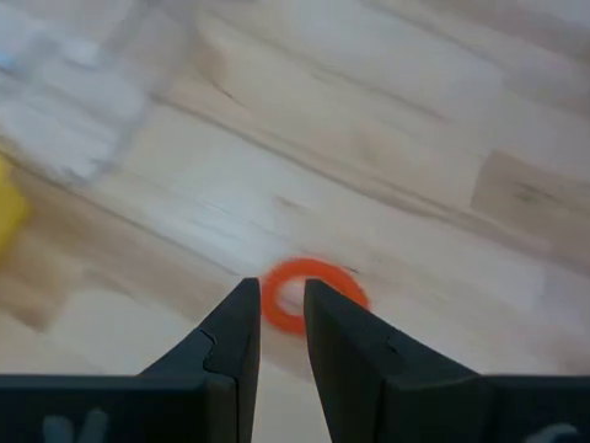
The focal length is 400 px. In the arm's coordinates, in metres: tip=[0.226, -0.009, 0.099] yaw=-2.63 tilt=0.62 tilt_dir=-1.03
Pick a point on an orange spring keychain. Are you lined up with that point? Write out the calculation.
Orange spring keychain: pixel (298, 268)
Going straight down, the gripper lands at: (267, 311)
Offset right in the picture ≈ 0.017 m
Offset up in the picture ≈ 0.024 m
Picture right, in the arm's axes = (cos(yaw), sin(yaw)) = (cos(-2.63), sin(-2.63)) = (-0.872, -0.490)
Picture up, in the arm's axes = (-sin(yaw), cos(yaw)) = (0.490, -0.872)
Move = offset right × picture right + offset up × picture up = 0.017 × (-0.872, -0.490) + 0.024 × (0.490, -0.872) = (-0.003, -0.029) m
Target = tip + move = (0.226, -0.009) + (-0.003, -0.029) = (0.223, -0.038) m
Length of the move = √((-0.003)² + (-0.029)²) = 0.029 m
Lined up (within 0.02 m)? 0.029 ≥ 0.02, so no
